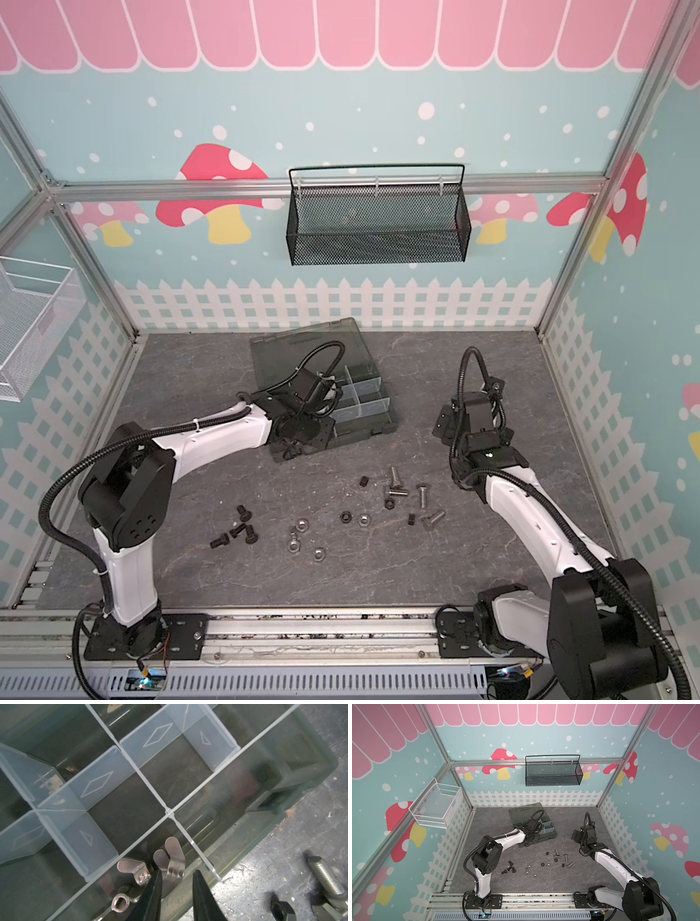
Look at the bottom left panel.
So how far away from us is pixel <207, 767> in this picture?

15.0 cm.

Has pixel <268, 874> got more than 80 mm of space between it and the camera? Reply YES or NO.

YES.

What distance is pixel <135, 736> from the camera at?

9.7 cm.

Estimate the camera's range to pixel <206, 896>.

6.3 cm.

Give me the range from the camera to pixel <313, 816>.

15.9 cm.

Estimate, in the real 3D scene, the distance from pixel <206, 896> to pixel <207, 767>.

12.7 cm.

